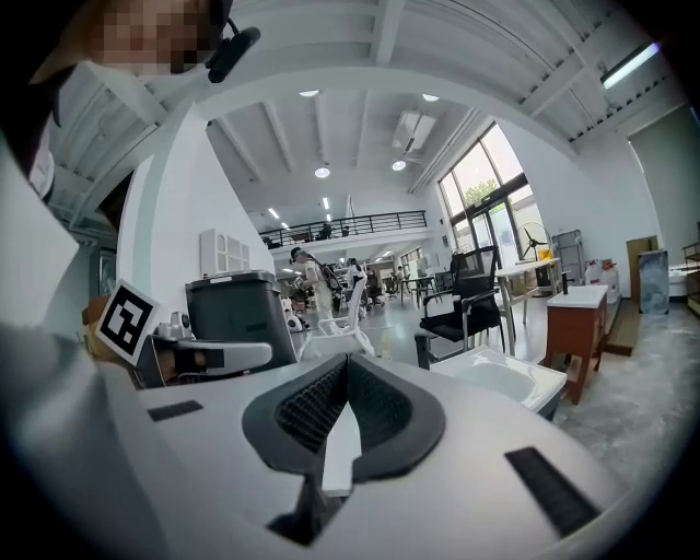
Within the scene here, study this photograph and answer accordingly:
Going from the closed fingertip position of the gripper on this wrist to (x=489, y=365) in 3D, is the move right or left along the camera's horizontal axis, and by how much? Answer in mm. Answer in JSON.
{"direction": "right", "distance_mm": 551}

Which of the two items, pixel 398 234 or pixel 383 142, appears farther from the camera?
pixel 398 234

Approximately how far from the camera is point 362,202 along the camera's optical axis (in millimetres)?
6467

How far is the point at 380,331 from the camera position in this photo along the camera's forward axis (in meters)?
2.712

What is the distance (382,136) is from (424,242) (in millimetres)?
4347

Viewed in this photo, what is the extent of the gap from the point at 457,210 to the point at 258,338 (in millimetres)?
6255

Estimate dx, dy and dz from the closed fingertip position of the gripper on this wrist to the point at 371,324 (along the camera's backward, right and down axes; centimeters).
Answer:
(-321.9, 43.0, 95.1)

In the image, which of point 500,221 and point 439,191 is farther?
point 439,191

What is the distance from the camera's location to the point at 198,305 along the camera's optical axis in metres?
0.771

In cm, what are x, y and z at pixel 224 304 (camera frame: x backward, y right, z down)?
(-81.6, -72.7, 16.7)

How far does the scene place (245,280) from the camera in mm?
852

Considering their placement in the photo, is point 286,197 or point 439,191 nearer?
point 439,191

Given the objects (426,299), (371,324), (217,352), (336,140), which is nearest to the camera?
(217,352)

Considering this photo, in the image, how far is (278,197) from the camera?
5.849 metres

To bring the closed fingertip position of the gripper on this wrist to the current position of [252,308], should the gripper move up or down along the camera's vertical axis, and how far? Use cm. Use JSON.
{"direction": "down", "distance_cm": 14.2}

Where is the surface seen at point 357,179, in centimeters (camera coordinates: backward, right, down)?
(-619.0, 25.5, -389.1)

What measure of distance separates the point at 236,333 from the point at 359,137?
6.276m

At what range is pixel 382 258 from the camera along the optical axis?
714.9 centimetres

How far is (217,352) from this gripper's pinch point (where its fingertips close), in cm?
12.1

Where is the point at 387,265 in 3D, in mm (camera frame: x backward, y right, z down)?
(-7129, 1612, -456)

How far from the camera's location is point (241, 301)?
854 millimetres

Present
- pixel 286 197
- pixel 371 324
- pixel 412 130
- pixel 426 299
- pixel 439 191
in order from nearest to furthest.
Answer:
pixel 426 299 < pixel 371 324 < pixel 412 130 < pixel 439 191 < pixel 286 197

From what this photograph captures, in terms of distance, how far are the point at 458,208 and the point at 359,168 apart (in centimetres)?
400.5

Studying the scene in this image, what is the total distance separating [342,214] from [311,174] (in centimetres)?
217.2

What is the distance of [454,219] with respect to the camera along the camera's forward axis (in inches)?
194.95

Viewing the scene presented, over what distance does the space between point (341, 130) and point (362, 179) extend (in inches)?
86.89

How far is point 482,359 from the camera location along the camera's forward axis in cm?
53.9
